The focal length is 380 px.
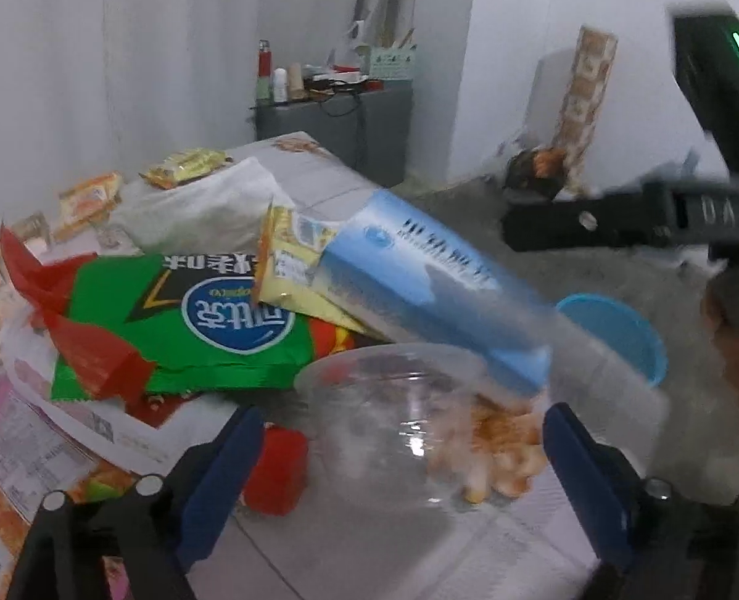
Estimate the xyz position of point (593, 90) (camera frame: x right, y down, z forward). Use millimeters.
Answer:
(862, -836, 1134)

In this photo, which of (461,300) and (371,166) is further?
(371,166)

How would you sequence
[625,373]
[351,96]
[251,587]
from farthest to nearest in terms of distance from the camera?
1. [351,96]
2. [625,373]
3. [251,587]

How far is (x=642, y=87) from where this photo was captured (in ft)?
3.519

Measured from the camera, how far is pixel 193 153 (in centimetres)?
43.8

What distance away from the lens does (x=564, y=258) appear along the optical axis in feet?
3.860

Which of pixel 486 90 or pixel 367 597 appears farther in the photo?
pixel 486 90

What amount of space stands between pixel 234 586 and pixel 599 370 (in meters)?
0.265

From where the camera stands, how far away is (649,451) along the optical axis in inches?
7.18

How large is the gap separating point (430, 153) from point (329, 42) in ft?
1.991

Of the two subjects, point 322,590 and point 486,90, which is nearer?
point 322,590

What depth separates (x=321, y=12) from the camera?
1.068 m

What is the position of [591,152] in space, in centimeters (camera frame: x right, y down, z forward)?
(97.7, -66.7, 139.1)

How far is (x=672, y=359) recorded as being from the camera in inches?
33.37

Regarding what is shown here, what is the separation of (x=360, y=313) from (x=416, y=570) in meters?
0.135

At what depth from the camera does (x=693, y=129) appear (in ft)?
3.252

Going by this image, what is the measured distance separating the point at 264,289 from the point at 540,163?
1.385 m

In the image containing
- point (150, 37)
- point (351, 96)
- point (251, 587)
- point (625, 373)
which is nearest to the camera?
point (251, 587)

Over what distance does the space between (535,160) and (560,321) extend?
1266 mm

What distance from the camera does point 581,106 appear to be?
121.0 centimetres

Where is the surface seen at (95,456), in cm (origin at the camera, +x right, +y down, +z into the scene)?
(-14.4, 7.9, 14.7)

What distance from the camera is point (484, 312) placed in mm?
187

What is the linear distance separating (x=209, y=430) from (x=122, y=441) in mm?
43
